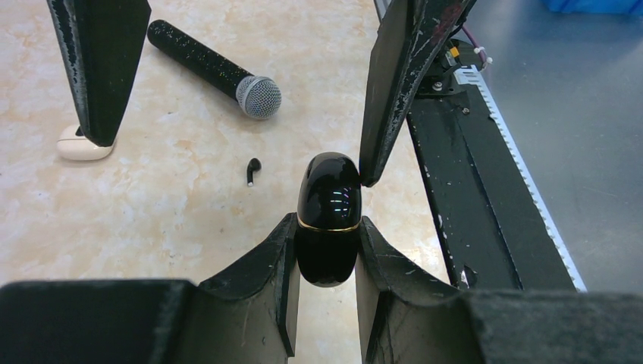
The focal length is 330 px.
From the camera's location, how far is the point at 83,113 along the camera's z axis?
0.100 metres

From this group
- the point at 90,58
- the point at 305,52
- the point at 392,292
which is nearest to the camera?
the point at 392,292

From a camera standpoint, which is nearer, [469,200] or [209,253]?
[209,253]

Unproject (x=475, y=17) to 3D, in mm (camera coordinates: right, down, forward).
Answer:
(269, -299, 589)

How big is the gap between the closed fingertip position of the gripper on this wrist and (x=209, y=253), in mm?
205

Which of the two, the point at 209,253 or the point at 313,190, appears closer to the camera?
the point at 313,190

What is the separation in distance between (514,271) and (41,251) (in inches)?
17.87

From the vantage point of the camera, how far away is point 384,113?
0.106 metres

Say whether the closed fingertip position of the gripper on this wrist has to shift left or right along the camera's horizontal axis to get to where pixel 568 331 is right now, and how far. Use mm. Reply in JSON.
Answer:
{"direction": "right", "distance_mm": 23}

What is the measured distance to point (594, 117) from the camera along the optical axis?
45.8 centimetres

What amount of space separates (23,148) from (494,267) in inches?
20.62

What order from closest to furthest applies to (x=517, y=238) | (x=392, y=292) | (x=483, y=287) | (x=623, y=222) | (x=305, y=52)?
(x=392, y=292) → (x=483, y=287) → (x=517, y=238) → (x=623, y=222) → (x=305, y=52)

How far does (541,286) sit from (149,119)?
1.538 feet

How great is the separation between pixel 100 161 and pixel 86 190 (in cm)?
3.8

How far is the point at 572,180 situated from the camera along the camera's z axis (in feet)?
1.284

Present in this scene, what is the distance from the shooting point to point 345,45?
516 mm

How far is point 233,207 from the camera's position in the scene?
343 mm

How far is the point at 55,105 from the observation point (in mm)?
404

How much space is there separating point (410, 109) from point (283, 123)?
6.79 inches

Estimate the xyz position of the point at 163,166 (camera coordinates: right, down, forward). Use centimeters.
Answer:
(-18.3, -1.7, 36.5)

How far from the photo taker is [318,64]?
48.6 cm

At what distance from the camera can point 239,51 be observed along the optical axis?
488 mm

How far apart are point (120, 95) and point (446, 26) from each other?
0.367 ft

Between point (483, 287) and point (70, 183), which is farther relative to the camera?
point (70, 183)

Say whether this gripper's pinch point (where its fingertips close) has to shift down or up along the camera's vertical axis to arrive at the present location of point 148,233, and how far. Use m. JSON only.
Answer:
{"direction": "down", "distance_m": 0.032}

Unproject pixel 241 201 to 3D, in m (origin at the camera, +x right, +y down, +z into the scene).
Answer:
(-0.090, 0.021, 0.348)

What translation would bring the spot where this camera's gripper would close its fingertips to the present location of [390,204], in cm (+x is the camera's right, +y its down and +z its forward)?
(6.9, 0.5, 21.1)
